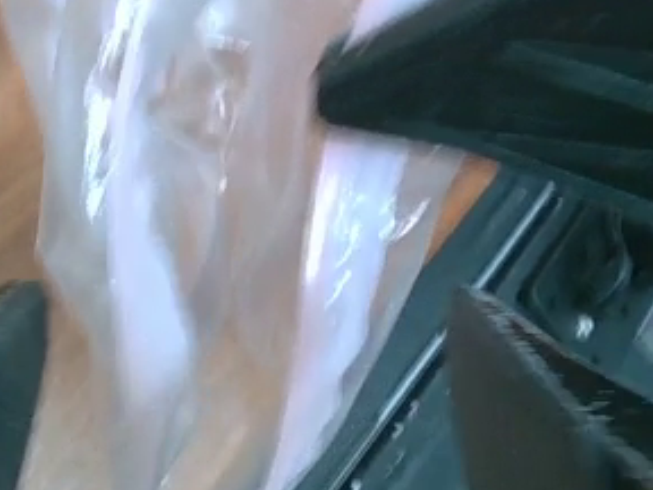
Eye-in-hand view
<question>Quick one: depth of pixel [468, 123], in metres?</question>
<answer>0.157 metres</answer>
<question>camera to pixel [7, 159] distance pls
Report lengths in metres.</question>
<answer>0.330 metres</answer>
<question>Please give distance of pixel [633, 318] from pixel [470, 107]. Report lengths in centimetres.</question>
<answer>38.5 centimetres</answer>
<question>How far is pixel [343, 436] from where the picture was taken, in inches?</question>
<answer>15.6 inches</answer>
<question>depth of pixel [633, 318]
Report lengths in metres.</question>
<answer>0.504 metres</answer>
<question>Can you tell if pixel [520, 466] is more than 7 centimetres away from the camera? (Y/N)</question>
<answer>Y</answer>
